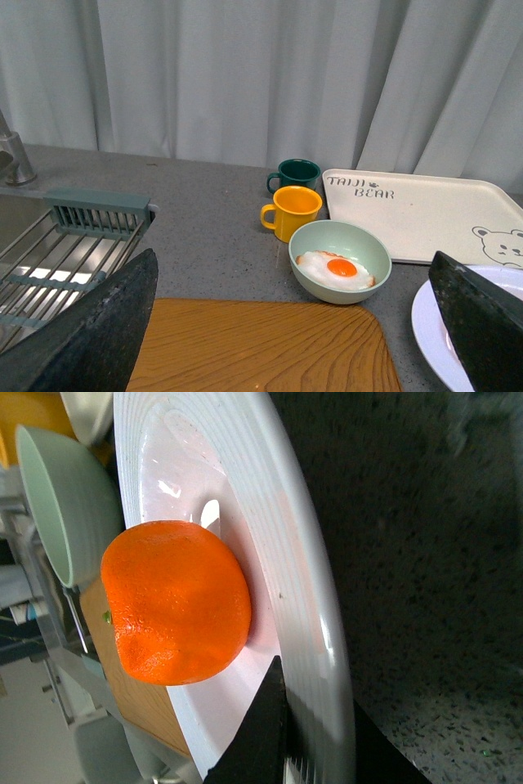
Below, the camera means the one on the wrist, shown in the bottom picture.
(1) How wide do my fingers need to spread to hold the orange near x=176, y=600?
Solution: Looks like 5.6cm.
